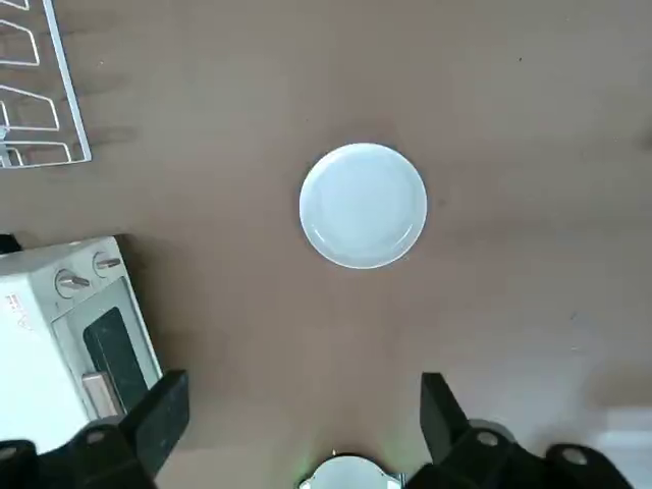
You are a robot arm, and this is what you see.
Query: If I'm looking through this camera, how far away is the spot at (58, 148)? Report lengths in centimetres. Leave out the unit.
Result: 59.5
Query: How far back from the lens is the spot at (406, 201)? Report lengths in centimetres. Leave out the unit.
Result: 57.7
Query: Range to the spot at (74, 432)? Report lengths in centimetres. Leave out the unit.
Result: 49.2
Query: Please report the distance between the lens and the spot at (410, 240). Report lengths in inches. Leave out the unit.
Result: 23.2
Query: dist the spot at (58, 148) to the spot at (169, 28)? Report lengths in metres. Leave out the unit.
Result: 0.250
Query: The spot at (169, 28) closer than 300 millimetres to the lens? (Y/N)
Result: N
